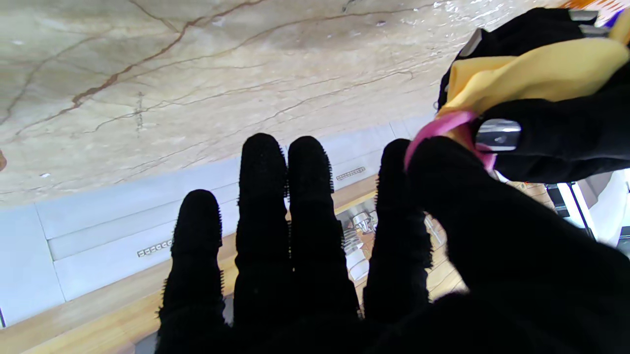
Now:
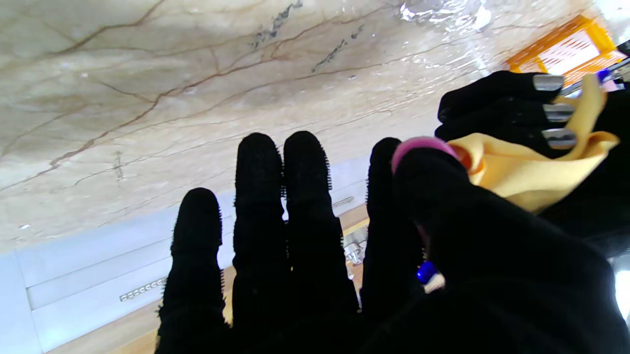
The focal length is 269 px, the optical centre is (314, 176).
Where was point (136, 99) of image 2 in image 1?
[163, 25]
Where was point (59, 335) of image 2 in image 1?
[81, 286]
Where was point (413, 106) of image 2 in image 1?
[434, 69]
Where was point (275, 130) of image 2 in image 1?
[295, 84]
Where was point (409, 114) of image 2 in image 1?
[428, 79]
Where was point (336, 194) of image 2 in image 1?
[347, 165]
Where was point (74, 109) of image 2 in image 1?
[100, 32]
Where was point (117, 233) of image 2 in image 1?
[133, 192]
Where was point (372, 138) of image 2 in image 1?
[387, 108]
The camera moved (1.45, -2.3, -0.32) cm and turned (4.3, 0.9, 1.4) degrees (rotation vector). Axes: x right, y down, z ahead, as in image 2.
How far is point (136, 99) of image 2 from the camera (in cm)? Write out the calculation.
Match in image 1: (163, 25)
Lens distortion: small
With the camera's turn undone = (163, 25) rotated by (-4.3, -0.9, -1.4) degrees = (160, 53)
Shift in y = 53 - 99 = -46 px
Pixels from centre = 53 - 176 = -123 px
Depth = (focal length * move down - pixels from centre * move ahead) / shift = (269 * (-2.3) - (-123) * (-0.32)) / (-46) = (-618.7 - 39.36) / (-46) = -658.06 / (-46) = 14.3 cm
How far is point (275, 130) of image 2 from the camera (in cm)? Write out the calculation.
Match in image 1: (295, 84)
Lens distortion: small
With the camera's turn undone = (295, 84) rotated by (-4.3, -0.9, -1.4) degrees = (289, 106)
Shift in y = 106 - 130 = -24 px
Pixels from centre = 106 - 176 = -70 px
Depth = (focal length * move down - pixels from centre * move ahead) / shift = (269 * (-2.3) - (-70) * (-0.32)) / (-24) = (-618.7 - 22.4) / (-24) = -641.1 / (-24) = 26.7 cm
